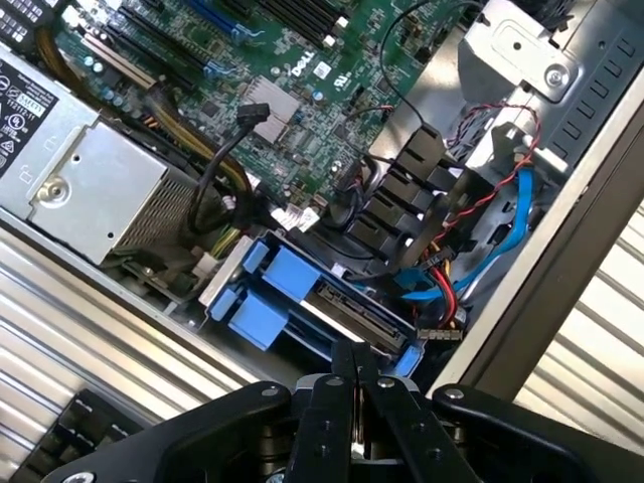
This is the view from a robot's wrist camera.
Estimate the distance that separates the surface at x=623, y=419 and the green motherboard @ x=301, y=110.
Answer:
The distance separating the surface at x=623, y=419 and the green motherboard @ x=301, y=110 is roughly 44.6 cm.
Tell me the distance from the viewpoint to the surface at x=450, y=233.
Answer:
The distance from the camera to the surface at x=450, y=233 is 28.0 cm.
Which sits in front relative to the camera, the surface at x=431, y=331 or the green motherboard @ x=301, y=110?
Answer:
Of the green motherboard @ x=301, y=110 and the surface at x=431, y=331, the one nearer the lens is the surface at x=431, y=331.
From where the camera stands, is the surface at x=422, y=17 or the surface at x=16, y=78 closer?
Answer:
Looking at the surface at x=422, y=17 and the surface at x=16, y=78, the camera sits closer to the surface at x=16, y=78.
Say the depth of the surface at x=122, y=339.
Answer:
The camera's distance to the surface at x=122, y=339 comes out to 37.2 cm.
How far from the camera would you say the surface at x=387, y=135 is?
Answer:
The surface at x=387, y=135 has a depth from the camera of 37.3 cm.
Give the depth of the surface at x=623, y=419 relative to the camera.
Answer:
Seen from the camera, the surface at x=623, y=419 lies at a depth of 40.0 cm.
